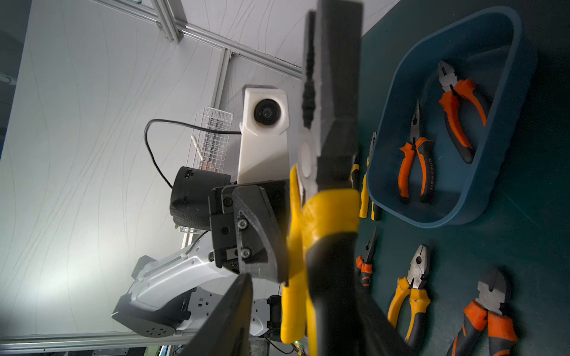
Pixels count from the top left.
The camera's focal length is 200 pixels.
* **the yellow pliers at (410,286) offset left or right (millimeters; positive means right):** 175
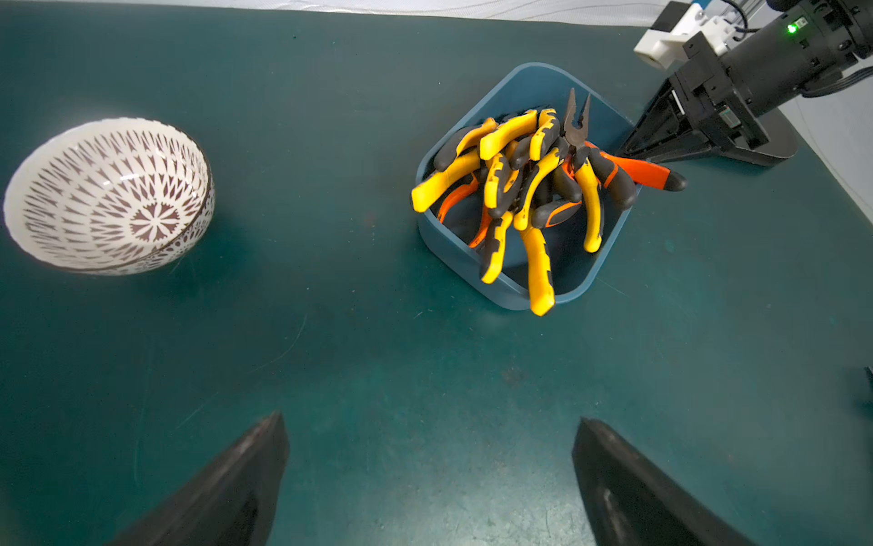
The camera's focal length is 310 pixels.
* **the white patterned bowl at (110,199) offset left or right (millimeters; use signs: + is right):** -248
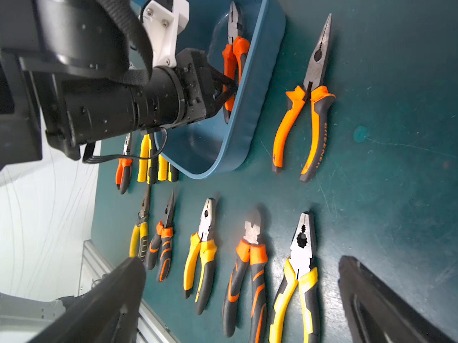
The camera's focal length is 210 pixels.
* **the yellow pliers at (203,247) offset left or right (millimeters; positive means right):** -49
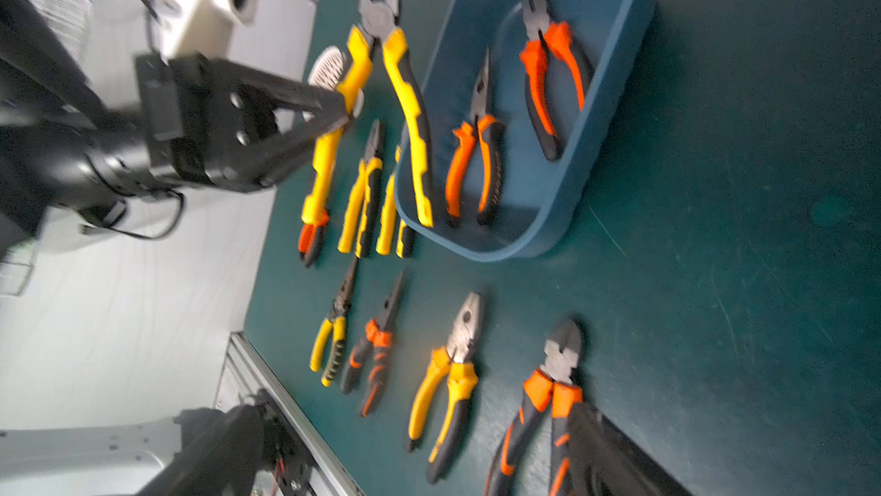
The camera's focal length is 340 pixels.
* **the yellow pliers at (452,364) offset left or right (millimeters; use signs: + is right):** 41
